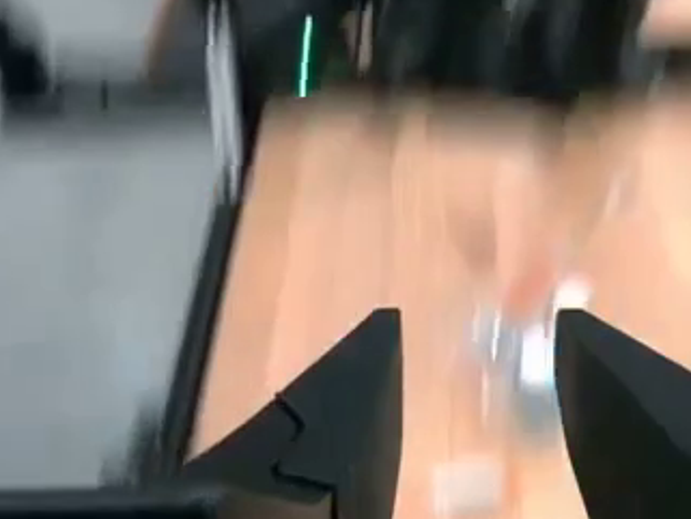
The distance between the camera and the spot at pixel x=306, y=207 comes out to 66 centimeters.
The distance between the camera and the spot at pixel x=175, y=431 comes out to 54 centimeters.
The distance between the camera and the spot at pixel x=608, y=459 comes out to 8 centimeters.
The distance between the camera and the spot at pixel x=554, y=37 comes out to 64 centimeters.
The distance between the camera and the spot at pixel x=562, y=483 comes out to 47 centimeters.
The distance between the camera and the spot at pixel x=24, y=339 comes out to 168 centimeters.
